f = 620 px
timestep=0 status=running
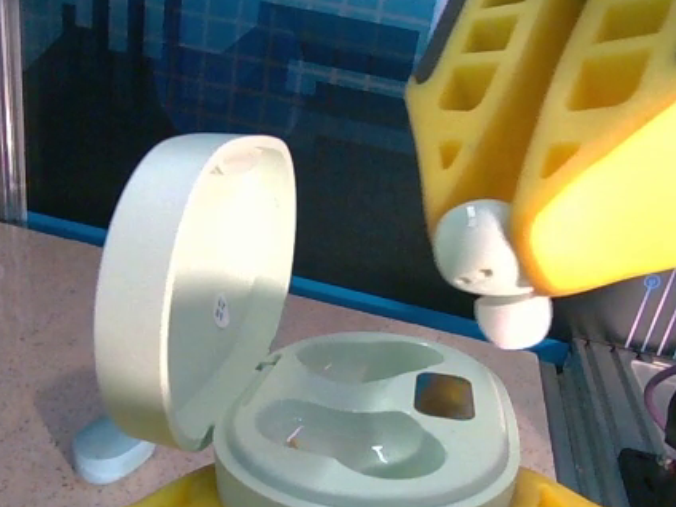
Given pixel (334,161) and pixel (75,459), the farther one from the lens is pixel (334,161).
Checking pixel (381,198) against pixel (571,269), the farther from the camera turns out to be pixel (381,198).
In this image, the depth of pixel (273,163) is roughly 9.9 centimetres.
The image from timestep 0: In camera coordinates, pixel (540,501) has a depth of 7.6 centimetres.
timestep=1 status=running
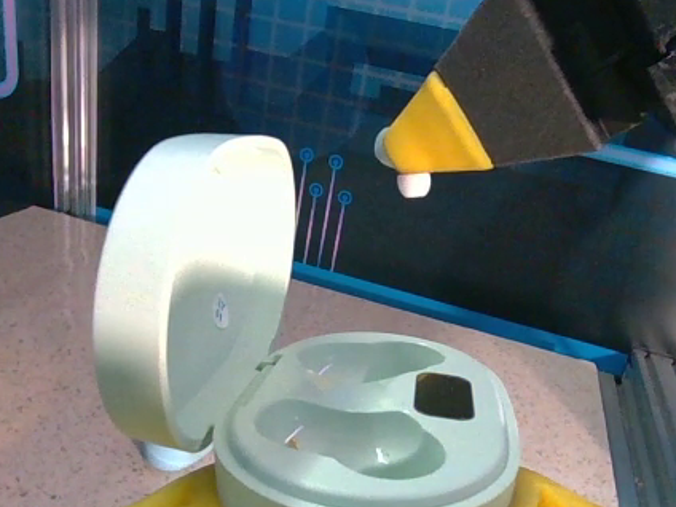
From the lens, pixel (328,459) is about 6.7 centimetres away.
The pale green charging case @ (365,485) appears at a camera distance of 6.4 centimetres.
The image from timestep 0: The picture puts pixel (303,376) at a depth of 9.0 centimetres.
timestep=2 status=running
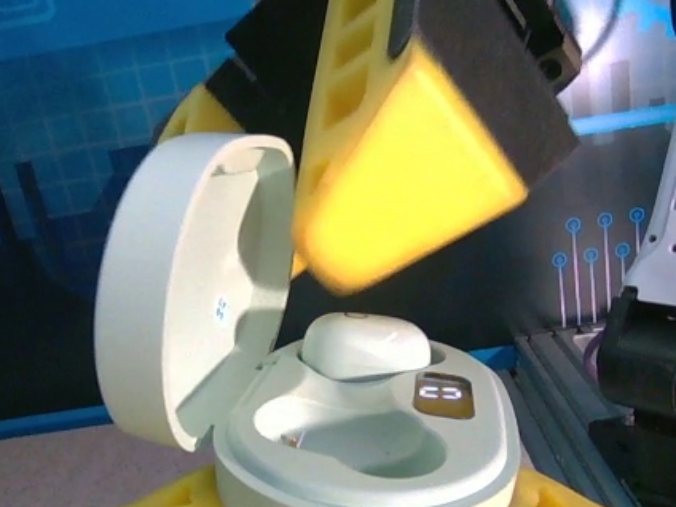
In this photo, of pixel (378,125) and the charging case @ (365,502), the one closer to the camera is the charging case @ (365,502).
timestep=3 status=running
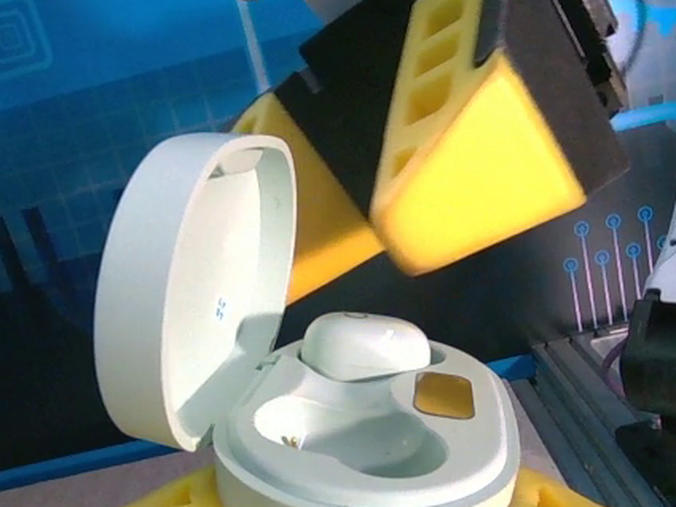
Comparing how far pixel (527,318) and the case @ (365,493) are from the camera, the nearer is the case @ (365,493).
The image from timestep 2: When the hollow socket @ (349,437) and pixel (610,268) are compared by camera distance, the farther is pixel (610,268).
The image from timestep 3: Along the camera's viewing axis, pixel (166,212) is 6.8 centimetres out.
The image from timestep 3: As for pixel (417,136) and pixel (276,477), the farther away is pixel (417,136).
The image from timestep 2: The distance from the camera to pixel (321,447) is 8.0 centimetres.
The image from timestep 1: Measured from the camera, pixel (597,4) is 17.1 centimetres away.
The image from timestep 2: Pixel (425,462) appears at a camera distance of 7.3 centimetres.
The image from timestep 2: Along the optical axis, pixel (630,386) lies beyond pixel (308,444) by 30.3 centimetres.
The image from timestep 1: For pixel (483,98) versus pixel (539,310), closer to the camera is pixel (483,98).
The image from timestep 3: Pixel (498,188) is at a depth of 11.0 centimetres.
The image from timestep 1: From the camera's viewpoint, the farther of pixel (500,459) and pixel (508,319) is pixel (508,319).
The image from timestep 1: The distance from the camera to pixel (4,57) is 70.2 centimetres.
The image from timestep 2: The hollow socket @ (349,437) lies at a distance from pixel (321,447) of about 0.4 centimetres.
